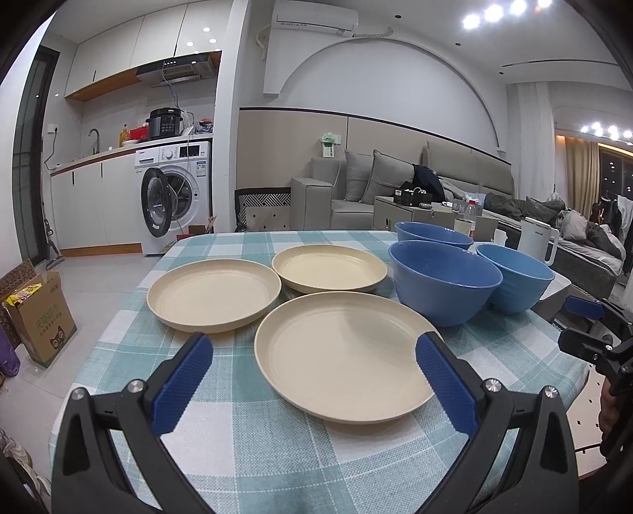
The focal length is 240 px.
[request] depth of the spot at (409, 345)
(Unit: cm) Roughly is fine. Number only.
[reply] 25
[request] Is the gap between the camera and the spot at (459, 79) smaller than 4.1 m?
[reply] Yes.
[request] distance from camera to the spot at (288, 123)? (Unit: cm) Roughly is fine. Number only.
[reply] 199
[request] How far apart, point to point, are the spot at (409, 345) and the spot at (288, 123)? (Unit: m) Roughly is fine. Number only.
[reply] 2.25
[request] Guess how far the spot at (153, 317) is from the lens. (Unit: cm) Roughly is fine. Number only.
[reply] 27
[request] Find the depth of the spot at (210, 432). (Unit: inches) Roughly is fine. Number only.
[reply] 6
